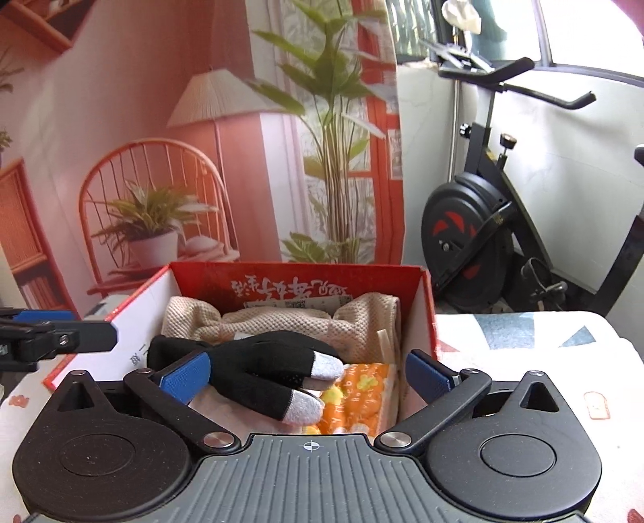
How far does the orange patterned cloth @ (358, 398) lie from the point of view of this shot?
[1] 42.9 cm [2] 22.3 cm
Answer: [2] 22.3 cm
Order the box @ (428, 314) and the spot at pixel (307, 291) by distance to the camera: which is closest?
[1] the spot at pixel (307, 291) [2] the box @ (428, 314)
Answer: [2] the box @ (428, 314)
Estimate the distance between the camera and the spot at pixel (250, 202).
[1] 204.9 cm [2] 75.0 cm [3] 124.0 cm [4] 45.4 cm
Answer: [2] 75.0 cm
